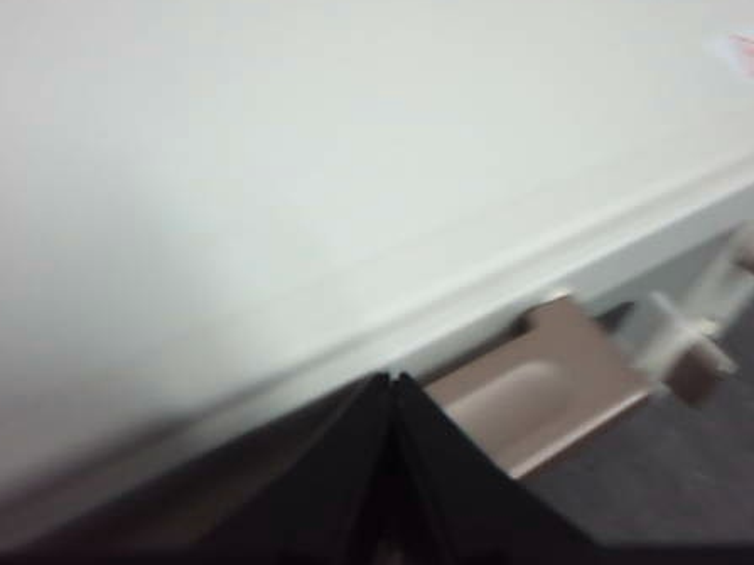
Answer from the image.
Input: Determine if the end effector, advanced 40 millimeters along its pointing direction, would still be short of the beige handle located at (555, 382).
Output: No.
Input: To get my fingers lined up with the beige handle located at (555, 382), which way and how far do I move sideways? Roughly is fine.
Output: Right by 0.03 meters.
